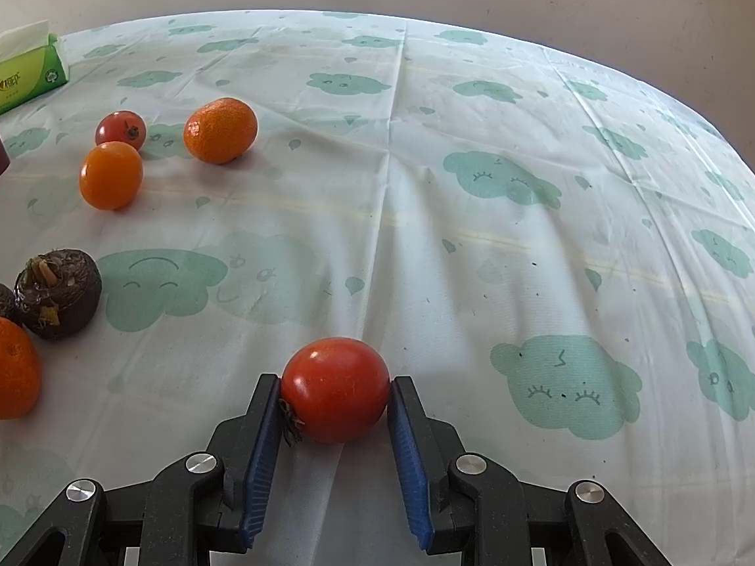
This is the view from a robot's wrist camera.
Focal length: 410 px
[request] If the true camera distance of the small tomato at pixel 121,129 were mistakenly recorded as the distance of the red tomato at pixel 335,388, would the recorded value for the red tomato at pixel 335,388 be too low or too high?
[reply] too high
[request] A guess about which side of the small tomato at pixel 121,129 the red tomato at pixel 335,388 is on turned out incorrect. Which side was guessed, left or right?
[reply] left
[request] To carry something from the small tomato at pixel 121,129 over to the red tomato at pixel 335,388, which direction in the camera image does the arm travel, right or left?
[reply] right
